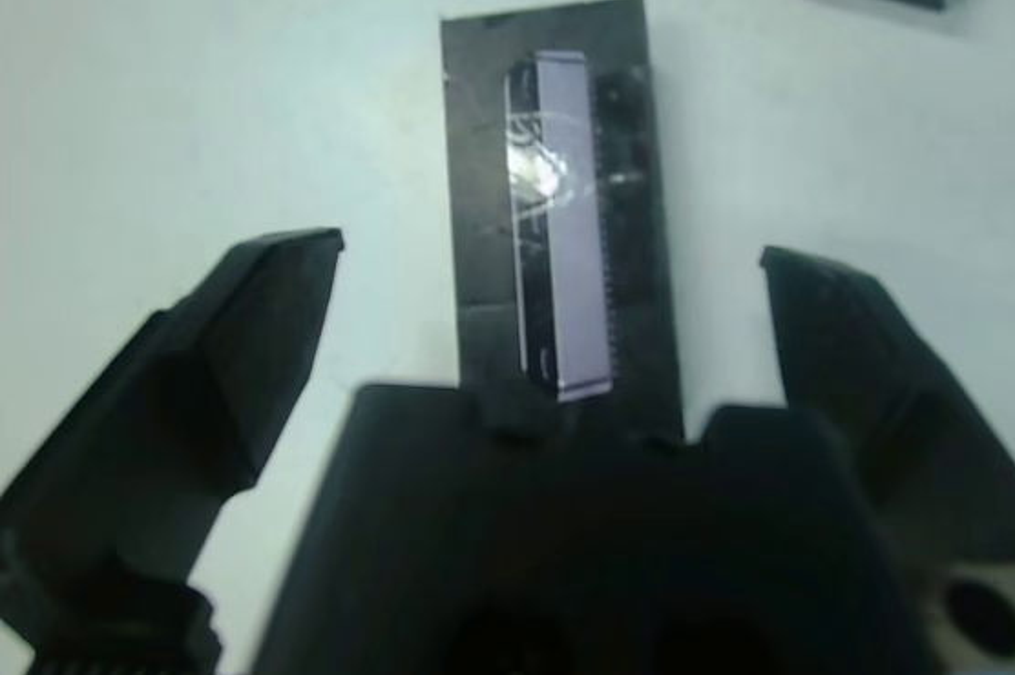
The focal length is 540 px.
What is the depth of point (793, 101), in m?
0.16
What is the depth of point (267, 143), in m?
0.17
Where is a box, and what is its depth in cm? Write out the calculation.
Location: (557, 210)
Endpoints: (454, 235), (663, 217)
Apparent size = √((663 - 454)² + (235 - 217)²) = 210 px
True size ≈ 5.4 cm
Depth = focal length · true size / apparent size = 540 · 5.4 / 210 = 13.9 cm
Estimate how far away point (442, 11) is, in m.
0.17
